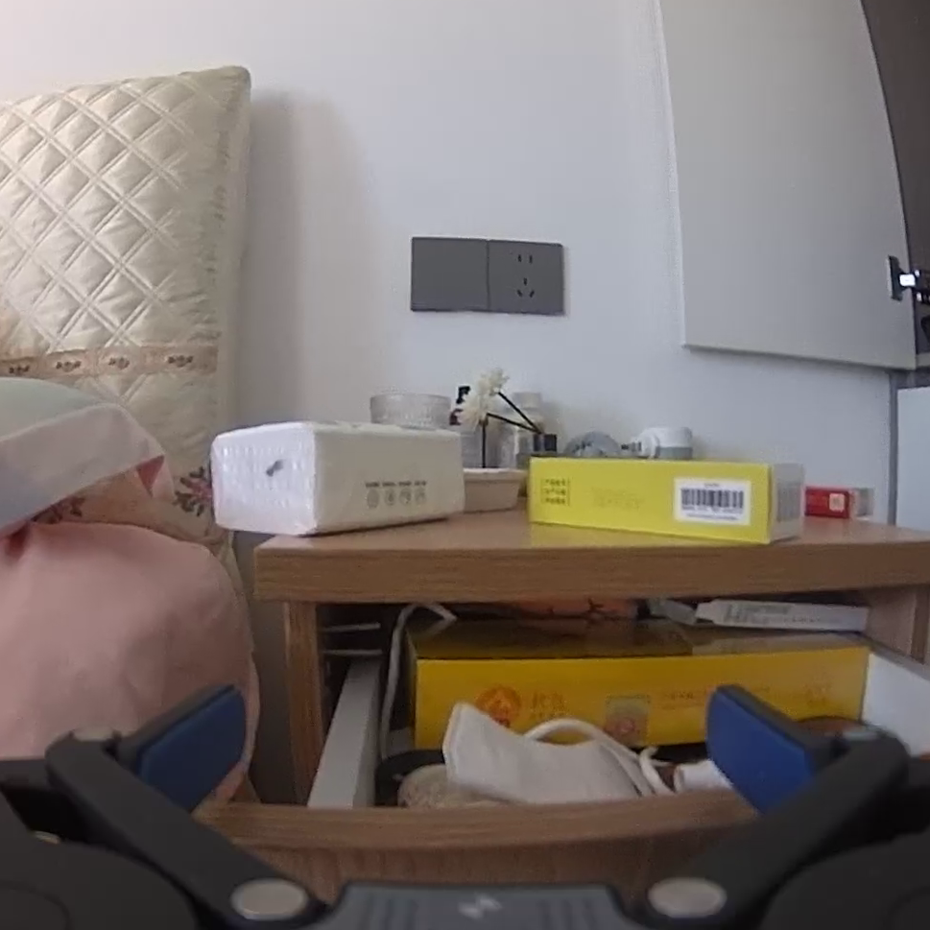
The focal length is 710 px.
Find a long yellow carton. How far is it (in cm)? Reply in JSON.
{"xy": [748, 503], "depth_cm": 34.3}
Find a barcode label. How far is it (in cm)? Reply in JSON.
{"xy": [700, 498], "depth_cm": 36.3}
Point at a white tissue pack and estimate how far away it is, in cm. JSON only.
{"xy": [278, 477], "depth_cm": 36.8}
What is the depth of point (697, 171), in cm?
76.4
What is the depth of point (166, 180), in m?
0.591
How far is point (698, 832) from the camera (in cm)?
13.1
